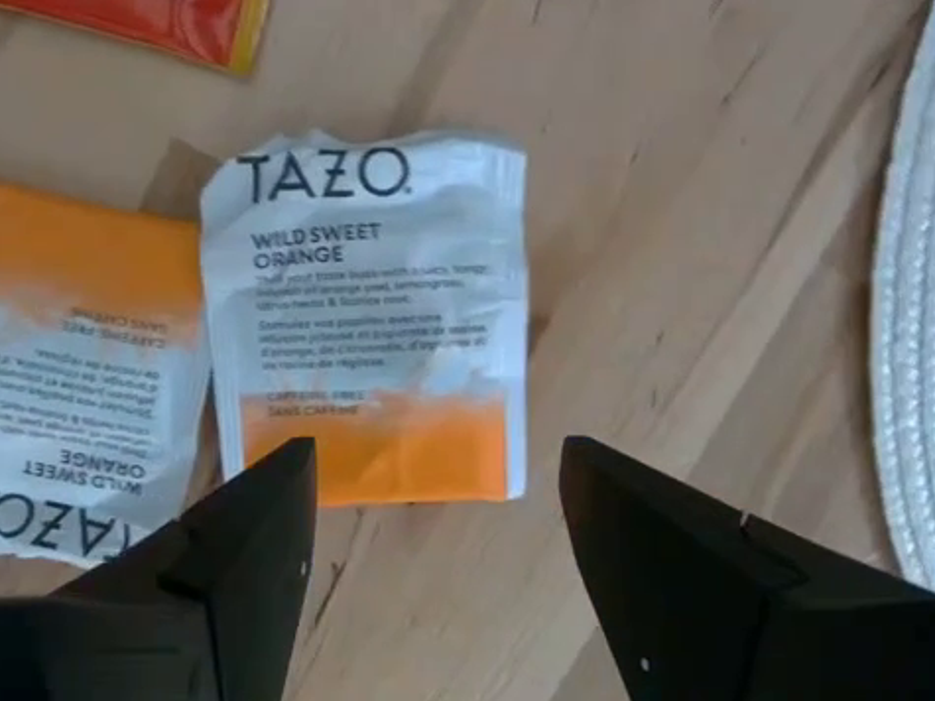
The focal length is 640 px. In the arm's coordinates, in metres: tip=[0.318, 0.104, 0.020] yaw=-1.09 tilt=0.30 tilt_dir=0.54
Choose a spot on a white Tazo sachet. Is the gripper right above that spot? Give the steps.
White Tazo sachet: at (367, 260)
Spot straight below the gripper: (443, 425)
Gap right in the image ≈ -0.017 m
Gap up in the image ≈ 0.036 m
Image right, in the arm's axes = (cos(yaw), sin(yaw)) = (cos(-1.09), sin(-1.09)) = (0.462, -0.887)
Image up, in the arm's axes = (-sin(yaw), cos(yaw)) = (0.887, 0.462)
Move = gap right * image right + gap up * image up = -0.017 * (0.462, -0.887) + 0.036 * (0.887, 0.462) = (0.024, 0.032) m
New position = tip + move = (0.318, 0.104) + (0.024, 0.032) = (0.342, 0.136) m
Length of the move = sqrt(0.024^2 + 0.032^2) = 0.040 m
Lined up (within 0.02 m)? 0.040 >= 0.02, so no
